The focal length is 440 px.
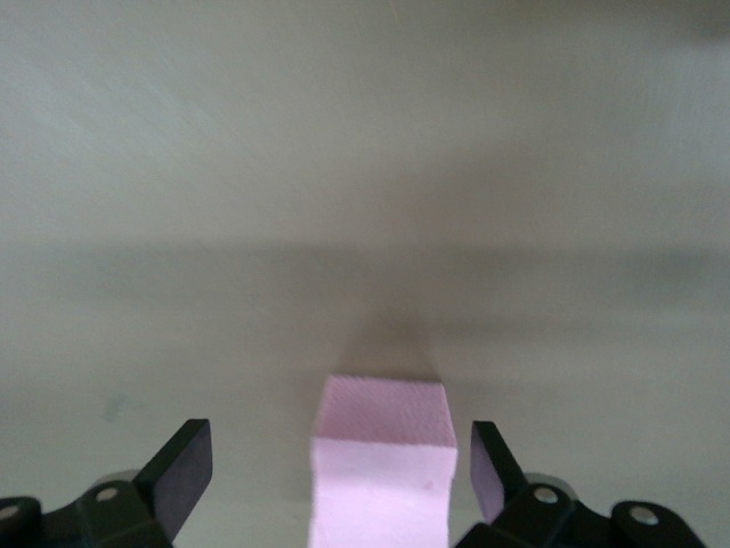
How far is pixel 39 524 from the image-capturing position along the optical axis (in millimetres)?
100

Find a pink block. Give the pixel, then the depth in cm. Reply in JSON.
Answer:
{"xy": [383, 457], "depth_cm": 17.9}

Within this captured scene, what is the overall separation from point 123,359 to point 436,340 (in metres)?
0.167

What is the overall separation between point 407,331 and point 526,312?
0.060 m

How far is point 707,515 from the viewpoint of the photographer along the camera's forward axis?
0.239m

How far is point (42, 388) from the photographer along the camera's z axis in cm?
24.3

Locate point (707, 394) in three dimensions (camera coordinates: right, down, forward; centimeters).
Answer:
(17.4, 5.9, 22.5)

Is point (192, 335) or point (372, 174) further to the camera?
point (192, 335)

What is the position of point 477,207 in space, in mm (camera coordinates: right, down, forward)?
(52, -34, 210)

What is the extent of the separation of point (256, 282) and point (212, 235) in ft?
0.103

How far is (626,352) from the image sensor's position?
22.2 cm

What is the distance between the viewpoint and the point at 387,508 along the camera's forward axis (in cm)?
18.5

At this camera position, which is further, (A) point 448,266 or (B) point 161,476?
(A) point 448,266

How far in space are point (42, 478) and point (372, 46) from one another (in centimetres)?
29.8

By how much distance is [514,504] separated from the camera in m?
0.102

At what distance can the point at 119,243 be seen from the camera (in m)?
0.223

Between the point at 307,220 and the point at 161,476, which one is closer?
the point at 161,476

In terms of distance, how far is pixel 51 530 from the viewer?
0.327ft
